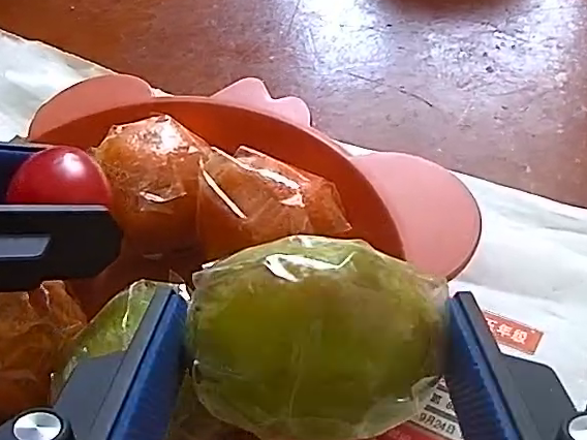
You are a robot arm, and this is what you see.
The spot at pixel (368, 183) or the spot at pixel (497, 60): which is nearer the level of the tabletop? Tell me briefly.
The one that's lower is the spot at pixel (497, 60).

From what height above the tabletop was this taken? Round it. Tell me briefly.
The lens's height over the tabletop is 16cm.

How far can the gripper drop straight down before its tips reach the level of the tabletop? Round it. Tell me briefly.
The fingertips are 5cm off the tabletop.

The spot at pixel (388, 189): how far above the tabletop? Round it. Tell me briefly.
Measured up from the tabletop, the spot at pixel (388, 189) is at 3cm.

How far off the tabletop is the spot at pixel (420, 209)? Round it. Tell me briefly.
Measured up from the tabletop, the spot at pixel (420, 209) is at 3cm.

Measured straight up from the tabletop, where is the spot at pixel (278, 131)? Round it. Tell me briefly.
Measured up from the tabletop, the spot at pixel (278, 131) is at 3cm.

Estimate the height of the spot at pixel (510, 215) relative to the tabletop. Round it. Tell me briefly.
The spot at pixel (510, 215) is 0cm above the tabletop.

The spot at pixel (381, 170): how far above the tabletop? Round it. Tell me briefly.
Relative to the tabletop, the height of the spot at pixel (381, 170) is 3cm.

